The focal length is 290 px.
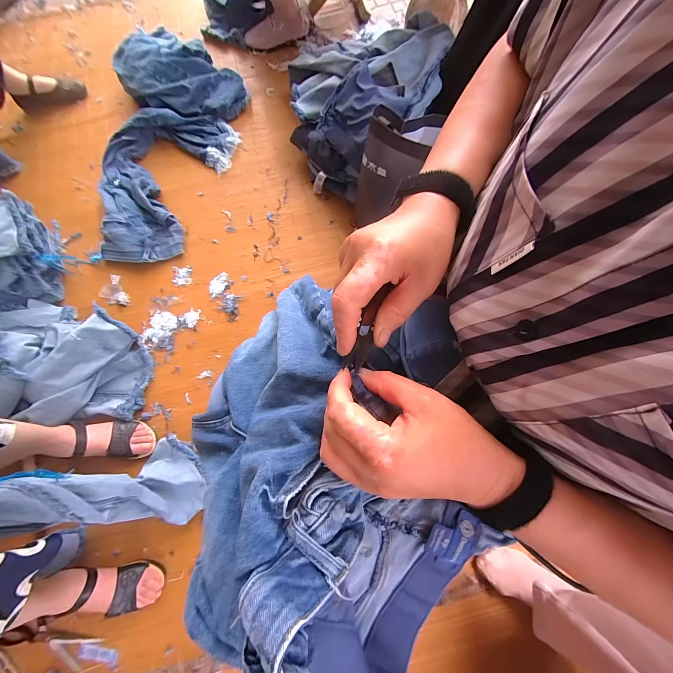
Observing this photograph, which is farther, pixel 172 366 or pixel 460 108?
pixel 172 366

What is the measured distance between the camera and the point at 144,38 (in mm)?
984

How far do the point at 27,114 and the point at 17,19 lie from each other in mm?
563

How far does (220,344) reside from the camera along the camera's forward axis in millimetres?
824

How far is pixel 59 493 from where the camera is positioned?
0.480 metres

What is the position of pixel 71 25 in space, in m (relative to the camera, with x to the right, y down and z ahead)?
(-1.033, -1.212, 1.145)

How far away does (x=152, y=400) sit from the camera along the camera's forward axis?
80.2 cm

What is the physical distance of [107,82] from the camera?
108.7 cm

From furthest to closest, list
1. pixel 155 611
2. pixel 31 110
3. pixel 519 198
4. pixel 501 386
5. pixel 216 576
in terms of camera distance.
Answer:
1. pixel 31 110
2. pixel 155 611
3. pixel 216 576
4. pixel 501 386
5. pixel 519 198

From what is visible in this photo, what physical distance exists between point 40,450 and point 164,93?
1.111m

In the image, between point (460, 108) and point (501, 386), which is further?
point (460, 108)

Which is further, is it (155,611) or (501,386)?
(155,611)

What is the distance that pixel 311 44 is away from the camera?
1.127 meters

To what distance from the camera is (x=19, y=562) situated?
0.418 m

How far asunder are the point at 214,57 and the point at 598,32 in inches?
57.88

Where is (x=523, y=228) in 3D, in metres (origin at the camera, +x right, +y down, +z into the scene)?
(0.112, -0.065, 0.177)

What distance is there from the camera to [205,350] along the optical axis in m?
0.825

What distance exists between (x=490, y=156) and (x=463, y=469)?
0.254m

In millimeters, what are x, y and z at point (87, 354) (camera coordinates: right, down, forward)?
(-637, 47, 750)

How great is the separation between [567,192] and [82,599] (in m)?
1.026

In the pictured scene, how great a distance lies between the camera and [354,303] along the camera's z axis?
0.202m

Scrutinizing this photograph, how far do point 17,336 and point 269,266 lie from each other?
0.650 metres

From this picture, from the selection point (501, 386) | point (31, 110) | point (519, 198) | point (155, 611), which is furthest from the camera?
point (31, 110)
